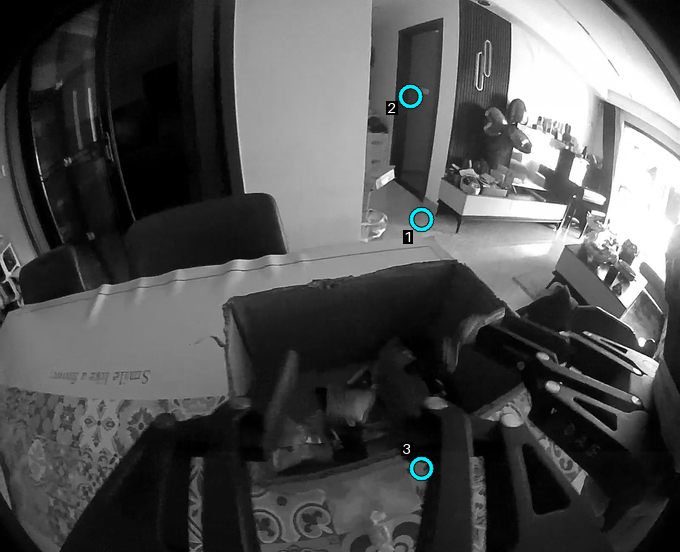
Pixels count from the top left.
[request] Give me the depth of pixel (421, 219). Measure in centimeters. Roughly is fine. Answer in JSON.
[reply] {"value_cm": 232}
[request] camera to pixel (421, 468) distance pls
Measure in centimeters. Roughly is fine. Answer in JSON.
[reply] {"value_cm": 23}
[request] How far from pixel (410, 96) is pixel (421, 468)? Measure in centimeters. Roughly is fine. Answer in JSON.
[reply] {"value_cm": 340}
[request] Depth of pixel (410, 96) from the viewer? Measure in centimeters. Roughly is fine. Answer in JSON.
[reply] {"value_cm": 240}
